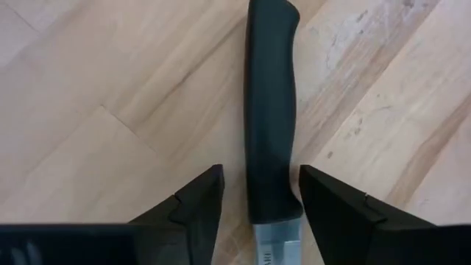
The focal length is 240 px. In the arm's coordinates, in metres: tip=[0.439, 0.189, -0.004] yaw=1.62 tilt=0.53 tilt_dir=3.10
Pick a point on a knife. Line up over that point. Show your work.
Knife: pixel (271, 110)
Where the gripper would land: (259, 174)
Offset right in the image ≈ 0.002 m
Offset up in the image ≈ 0.025 m
Image right, in the arm's axes = (cos(yaw), sin(yaw)) = (cos(1.62), sin(1.62)) = (-0.049, 0.999)
Image up, in the arm's axes = (-sin(yaw), cos(yaw)) = (-0.999, -0.049)
Move = offset right × image right + offset up × image up = 0.002 × (-0.049, 0.999) + 0.025 × (-0.999, -0.049) = (-0.025, 0.001) m
New position = tip + move = (0.439, 0.189) + (-0.025, 0.001) = (0.414, 0.190) m
Length of the move = √((-0.025)² + 0.001²) = 0.025 m
Already lined up (within 0.02 m)? 0.025 ≥ 0.02, so no
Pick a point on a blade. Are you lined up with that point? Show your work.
Blade: pixel (278, 246)
Where the gripper would land: (259, 174)
Offset right in the image ≈ 0.006 m
Offset up in the image ≈ -0.028 m
Image right, in the arm's axes = (cos(yaw), sin(yaw)) = (cos(1.62), sin(1.62)) = (-0.049, 0.999)
Image up, in the arm's axes = (-sin(yaw), cos(yaw)) = (-0.999, -0.049)
Move = offset right × image right + offset up × image up = 0.006 × (-0.049, 0.999) + (-0.028) × (-0.999, -0.049) = (0.028, 0.007) m
New position = tip + move = (0.439, 0.189) + (0.028, 0.007) = (0.467, 0.196) m
Length of the move = √(0.028² + 0.007²) = 0.029 m
Lined up (within 0.02 m)? 0.029 ≥ 0.02, so no
